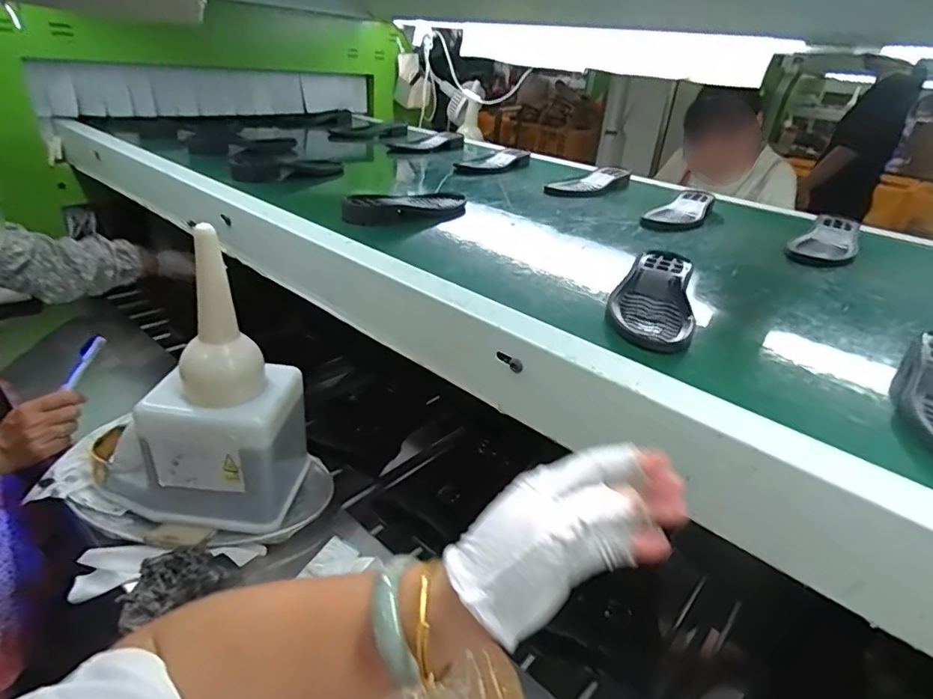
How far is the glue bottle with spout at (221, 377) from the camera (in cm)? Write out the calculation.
Edge pixels: (199, 223), (271, 530)
Real size ≈ 35.6 cm
Size in the image = √((271 − 199)² + (530 − 223)²) = 315 px
Focal length ≈ 540 px
Distance from the camera = focal length × real size ÷ size in the image = 540 × 35.6 ÷ 315 = 61.0 cm
